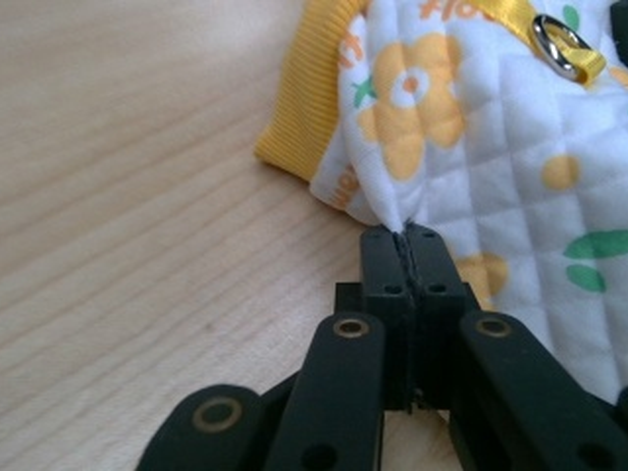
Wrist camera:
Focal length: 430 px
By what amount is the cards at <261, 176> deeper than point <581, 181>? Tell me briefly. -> No cards in view, so I can't say.
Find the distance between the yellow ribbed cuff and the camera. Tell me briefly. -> The depth of the yellow ribbed cuff is 12.2 cm.
